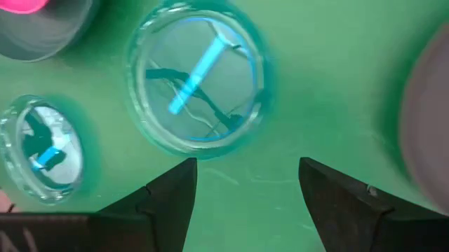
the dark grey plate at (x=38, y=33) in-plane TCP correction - left by 9.3 in / up by 2.6 in
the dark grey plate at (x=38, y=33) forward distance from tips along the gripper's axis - 7.8 in
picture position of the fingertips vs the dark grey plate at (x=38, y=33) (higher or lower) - lower
